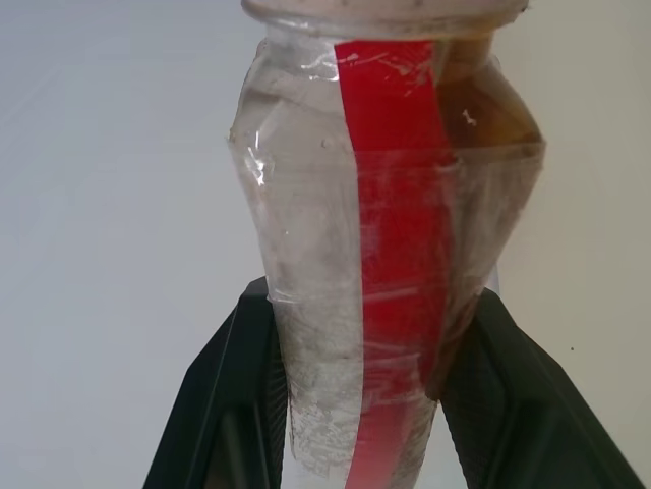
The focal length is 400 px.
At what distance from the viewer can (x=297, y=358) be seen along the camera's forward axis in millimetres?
74

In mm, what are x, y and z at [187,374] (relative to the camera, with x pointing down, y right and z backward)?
(21, -23, -66)

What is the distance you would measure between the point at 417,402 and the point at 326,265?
1.44 inches

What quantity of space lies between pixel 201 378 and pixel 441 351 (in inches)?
1.63

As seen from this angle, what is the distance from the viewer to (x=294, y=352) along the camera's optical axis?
0.073 metres

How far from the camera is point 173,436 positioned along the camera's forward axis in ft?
0.197

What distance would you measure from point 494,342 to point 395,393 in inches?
0.81

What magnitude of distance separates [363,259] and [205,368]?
0.032 metres

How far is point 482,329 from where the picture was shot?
0.226ft

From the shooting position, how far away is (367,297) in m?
0.063

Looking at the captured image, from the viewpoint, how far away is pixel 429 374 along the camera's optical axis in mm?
74

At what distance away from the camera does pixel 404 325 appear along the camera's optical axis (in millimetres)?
65

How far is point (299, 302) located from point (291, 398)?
1.11 inches

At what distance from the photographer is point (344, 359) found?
0.069 m

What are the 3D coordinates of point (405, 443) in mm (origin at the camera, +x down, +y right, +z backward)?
(42, 17, -86)

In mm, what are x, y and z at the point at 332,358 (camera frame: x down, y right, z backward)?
(19, 1, -70)

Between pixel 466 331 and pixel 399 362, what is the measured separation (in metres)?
0.014

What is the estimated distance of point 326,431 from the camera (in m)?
0.084
